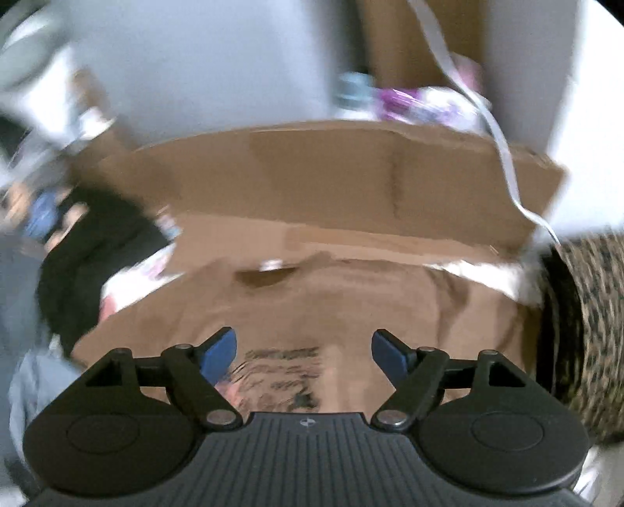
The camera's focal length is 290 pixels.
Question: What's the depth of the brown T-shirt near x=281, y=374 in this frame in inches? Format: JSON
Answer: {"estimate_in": 15.7}

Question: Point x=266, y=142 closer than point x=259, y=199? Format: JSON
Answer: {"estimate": true}

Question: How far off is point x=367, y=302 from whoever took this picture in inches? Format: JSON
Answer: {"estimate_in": 16.8}

